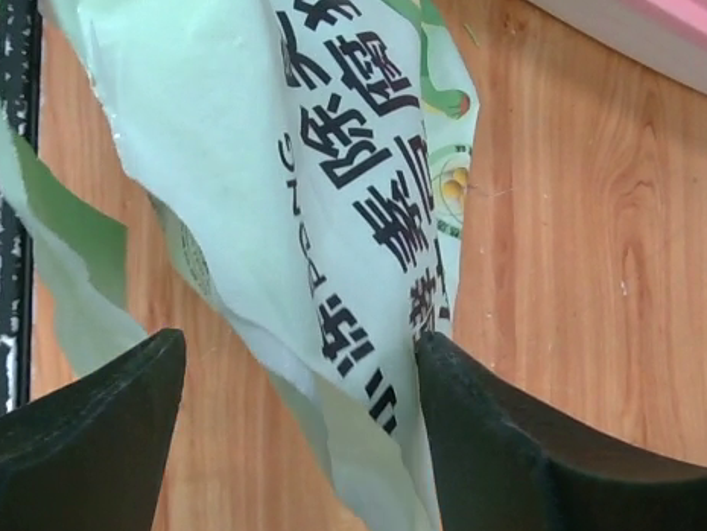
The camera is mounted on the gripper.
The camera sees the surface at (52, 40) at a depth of 30.0 centimeters.
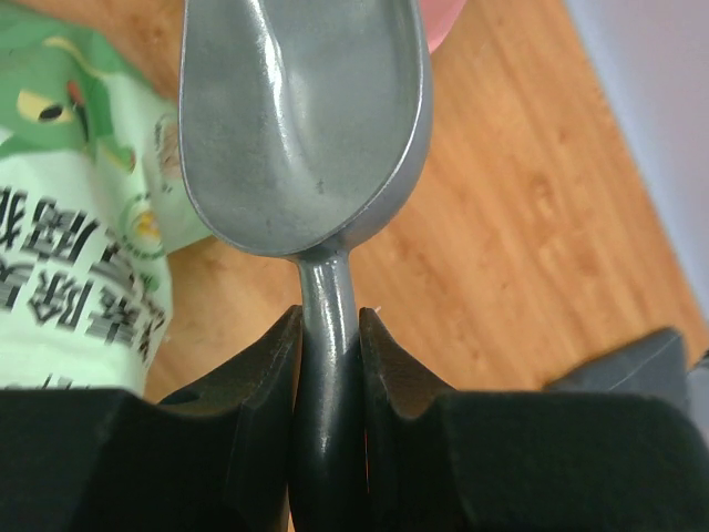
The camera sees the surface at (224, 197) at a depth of 13.4 centimeters.
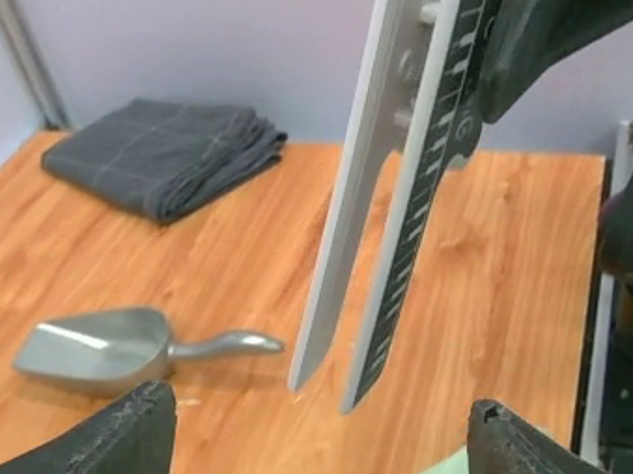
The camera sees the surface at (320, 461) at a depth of 51.0 centimeters.
